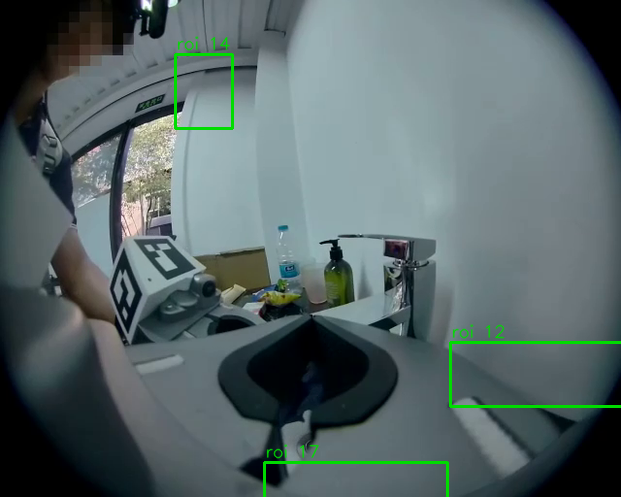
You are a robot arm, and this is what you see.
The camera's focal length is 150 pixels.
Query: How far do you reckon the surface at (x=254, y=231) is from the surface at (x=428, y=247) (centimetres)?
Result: Approximately 89.0 cm
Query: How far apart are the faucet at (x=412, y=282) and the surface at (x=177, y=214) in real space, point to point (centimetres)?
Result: Approximately 116.3 cm
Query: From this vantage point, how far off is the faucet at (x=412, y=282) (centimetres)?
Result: Approximately 12.0 cm
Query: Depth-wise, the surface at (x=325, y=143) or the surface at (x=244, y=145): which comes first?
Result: The surface at (x=325, y=143)
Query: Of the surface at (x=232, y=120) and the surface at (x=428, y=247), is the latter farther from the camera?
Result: Nope
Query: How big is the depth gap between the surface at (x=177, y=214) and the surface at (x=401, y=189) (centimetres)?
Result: Approximately 53.5 cm
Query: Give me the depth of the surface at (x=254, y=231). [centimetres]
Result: Approximately 87.2 cm
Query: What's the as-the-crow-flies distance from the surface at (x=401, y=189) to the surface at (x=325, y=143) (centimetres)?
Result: Approximately 30.4 cm
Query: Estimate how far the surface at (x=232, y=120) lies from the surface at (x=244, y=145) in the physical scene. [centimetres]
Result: Approximately 25.9 cm
